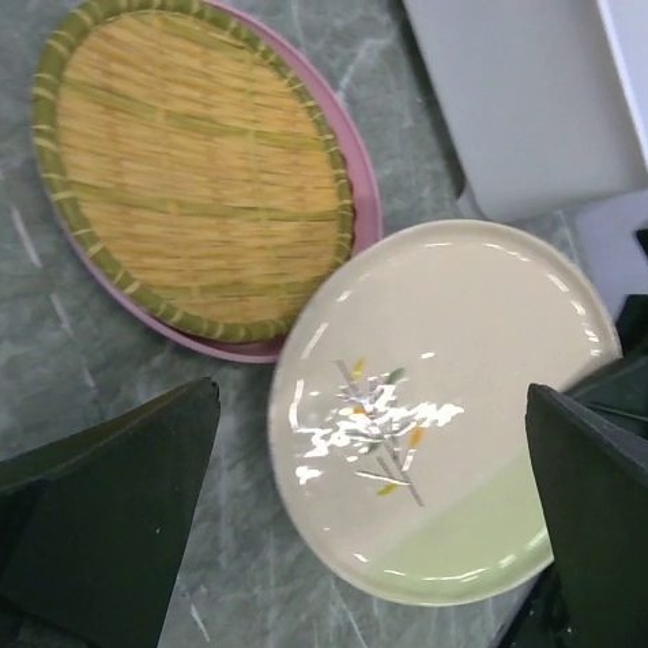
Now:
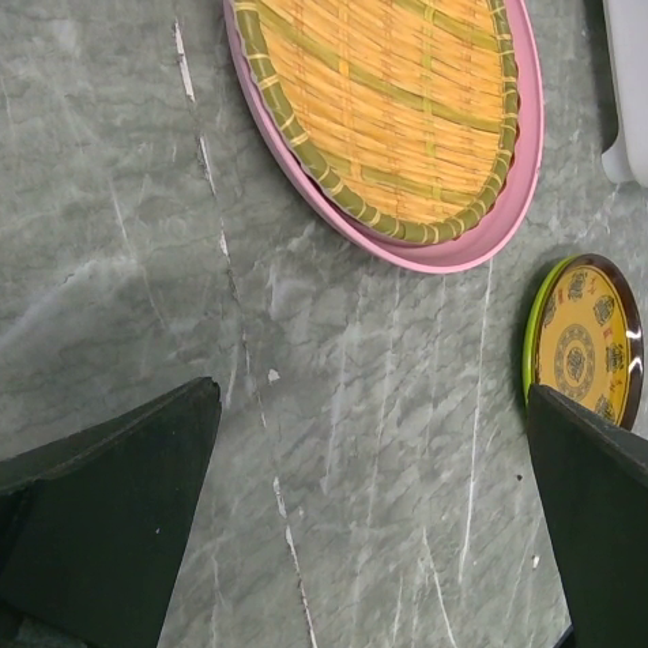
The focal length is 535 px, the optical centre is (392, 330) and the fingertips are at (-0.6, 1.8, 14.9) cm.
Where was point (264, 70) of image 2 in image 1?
[89, 241]
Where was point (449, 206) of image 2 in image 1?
[296, 296]
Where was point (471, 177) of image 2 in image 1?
[315, 264]
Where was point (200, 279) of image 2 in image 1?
[71, 415]
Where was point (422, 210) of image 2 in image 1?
[269, 307]
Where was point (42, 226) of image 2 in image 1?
out of view
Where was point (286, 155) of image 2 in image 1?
[125, 302]
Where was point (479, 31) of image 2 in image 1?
[303, 137]
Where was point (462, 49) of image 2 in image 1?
[289, 156]
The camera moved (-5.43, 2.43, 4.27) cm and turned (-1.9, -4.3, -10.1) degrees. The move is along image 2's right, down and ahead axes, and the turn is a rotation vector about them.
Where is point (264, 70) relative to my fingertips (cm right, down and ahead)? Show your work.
Same point in image 1: (89, 241)
Lens distortion: small
Without the rotation = (89, 241) rotated by (1.9, 4.3, 10.1) degrees = (159, 179)
Parallax in y = 179 - 70 = 109 px
Pixels from centre = 179 - 330 = -151 px
Depth = (focal length · move down - pixels from centre · move ahead) / parallax = (535 · 2.43 - (-151) · 4.27) / 109 = (1300.05 - (-644.77)) / 109 = 1944.82 / 109 = 17.8 cm
Right of the camera = (x - centre x) · depth / focal length = (264 - 392) · 17.8 / 535 = -4.3 cm
Down from the camera = (y - centre y) · depth / focal length = (70 - 330) · 17.8 / 535 = -8.7 cm
From the fingertips = (right, down, depth) - fingertips = (-4.3, -8.7, 17.8) - (-0.6, 1.8, 14.9) = (-3.7, -10.5, 2.9) cm
Between the fingers? no
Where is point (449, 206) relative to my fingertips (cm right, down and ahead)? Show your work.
Same point in image 1: (296, 296)
Lens distortion: small
Without the rotation = (296, 296) rotated by (1.9, 4.3, 10.1) degrees = (345, 266)
Parallax in x = 345 - 449 = -104 px
Pixels from centre = 345 - 392 = -47 px
Depth = (focal length · move right - pixels from centre · move ahead) / parallax = (535 · (-5.43) - (-47) · 4.27) / (-104) = (-2905.05 - (-200.69)) / (-104) = -2704.36 / (-104) = 26.0 cm
Right of the camera = (x - centre x) · depth / focal length = (449 - 392) · 26.0 / 535 = 2.8 cm
Down from the camera = (y - centre y) · depth / focal length = (206 - 330) · 26.0 / 535 = -6.0 cm
From the fingertips = (right, down, depth) - fingertips = (2.8, -6.0, 26.0) - (-0.6, 1.8, 14.9) = (3.4, -7.8, 11.1) cm
Between the fingers? no
